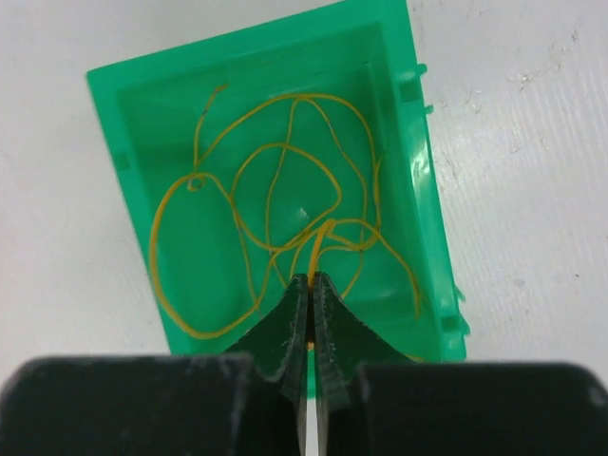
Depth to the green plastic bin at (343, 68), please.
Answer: 21.3 cm
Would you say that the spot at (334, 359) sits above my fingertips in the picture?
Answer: No
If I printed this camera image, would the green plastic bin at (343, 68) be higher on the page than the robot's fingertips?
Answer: Yes
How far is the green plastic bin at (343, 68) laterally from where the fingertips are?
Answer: Right by 1.6 cm
